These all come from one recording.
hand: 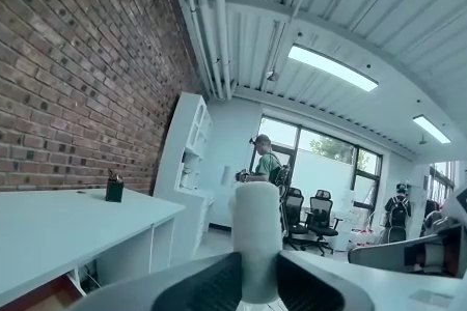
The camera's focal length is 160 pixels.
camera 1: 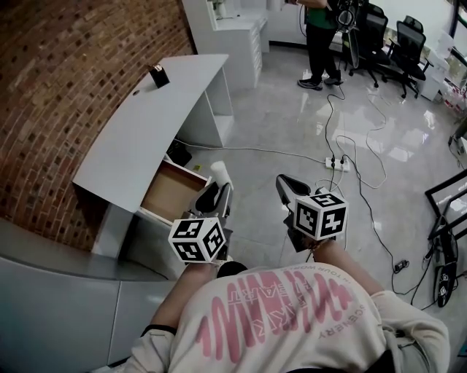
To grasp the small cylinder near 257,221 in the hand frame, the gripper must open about 3.4cm.
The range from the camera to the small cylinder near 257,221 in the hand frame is 10.2cm.
